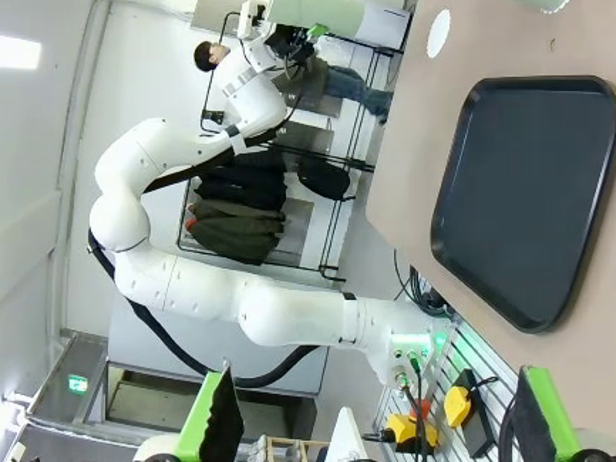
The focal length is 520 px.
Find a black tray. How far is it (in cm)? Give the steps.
Location: (537, 138)
Edge pixels: (491, 305), (552, 77)
Size in pixels = √((552 - 491)² + (305 - 77)²) = 236 px
Actual size ≈ 26.5 cm
Depth = focal length · actual size / size in pixels = 520 · 26.5 / 236 = 58.4 cm
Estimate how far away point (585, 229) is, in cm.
43.9
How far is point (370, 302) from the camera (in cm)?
102.1
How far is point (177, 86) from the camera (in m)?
4.034
